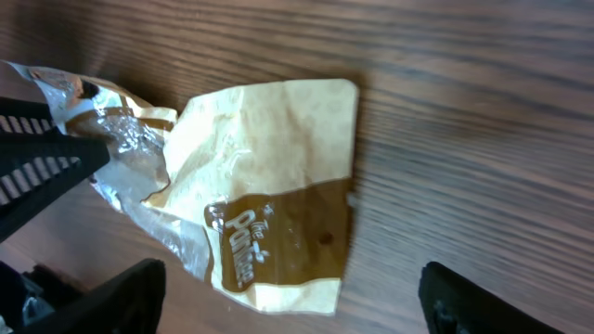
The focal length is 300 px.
Input: Estimate depth: the brown snack pouch at (258, 148). (Unit: m) A rough figure will do.
Output: 0.13 m
Input: How wide do my fingers need to spread to hold the brown snack pouch at (258, 148)? (Unit: m) A rough figure will do.
Output: 0.09 m
